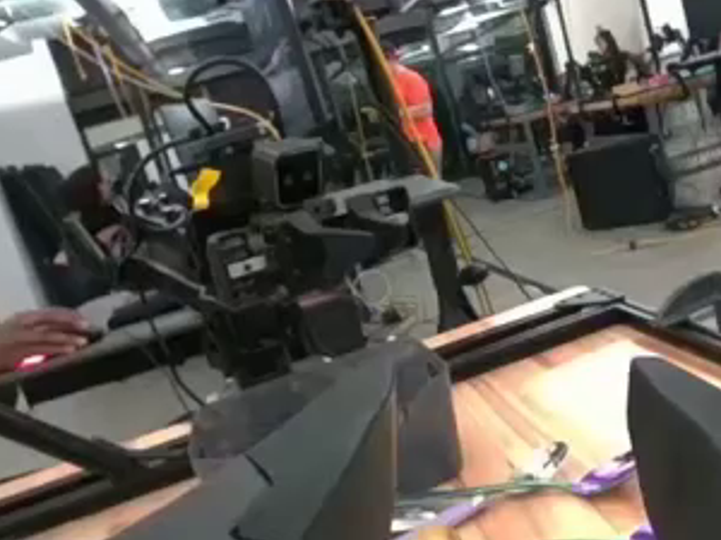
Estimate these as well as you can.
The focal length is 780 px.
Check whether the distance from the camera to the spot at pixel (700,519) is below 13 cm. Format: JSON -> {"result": true}
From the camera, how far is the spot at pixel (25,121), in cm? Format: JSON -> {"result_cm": 568.7}
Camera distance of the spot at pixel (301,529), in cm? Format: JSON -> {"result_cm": 6.2}
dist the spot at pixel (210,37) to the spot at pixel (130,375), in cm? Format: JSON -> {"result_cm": 501.5}
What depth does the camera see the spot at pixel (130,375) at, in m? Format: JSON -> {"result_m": 1.256}
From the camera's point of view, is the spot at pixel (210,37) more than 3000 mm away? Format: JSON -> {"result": true}
